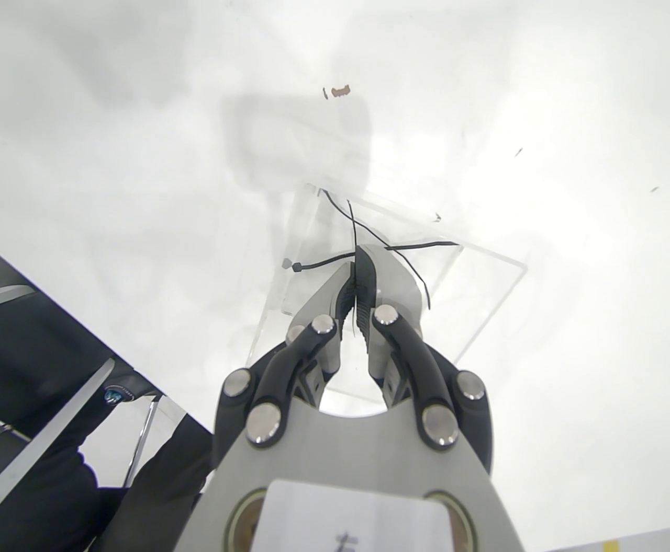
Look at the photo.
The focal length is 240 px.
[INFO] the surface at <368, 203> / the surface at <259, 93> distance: 7.1 centimeters
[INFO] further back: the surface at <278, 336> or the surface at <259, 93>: the surface at <278, 336>
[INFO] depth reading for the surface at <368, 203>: 12.6 centimeters
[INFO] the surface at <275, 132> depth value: 11.3 centimeters
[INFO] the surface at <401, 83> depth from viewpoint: 10.5 centimeters
